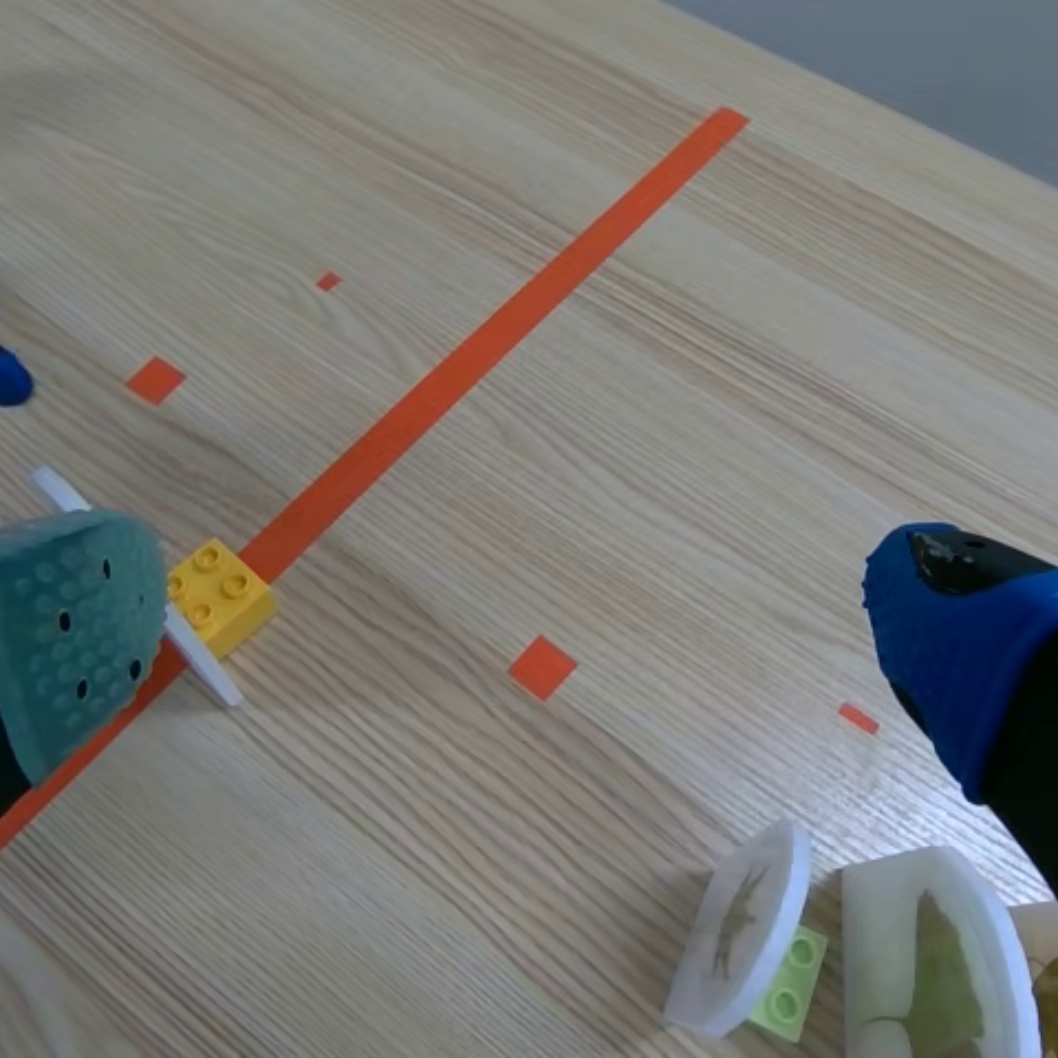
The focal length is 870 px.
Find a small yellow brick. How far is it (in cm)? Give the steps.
Position in the image: (223, 600)
Endpoints: (190, 557), (250, 633)
Span in the image = √((250 - 190)² + (633 - 557)²) = 97 px
Actual span ≈ 3.7 cm
Distance from the camera = focal length · actual span / span in the image = 870 · 3.7 / 97 = 33.2 cm
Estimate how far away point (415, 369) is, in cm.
39.1
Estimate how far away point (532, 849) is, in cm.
29.9
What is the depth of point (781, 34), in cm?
104.3
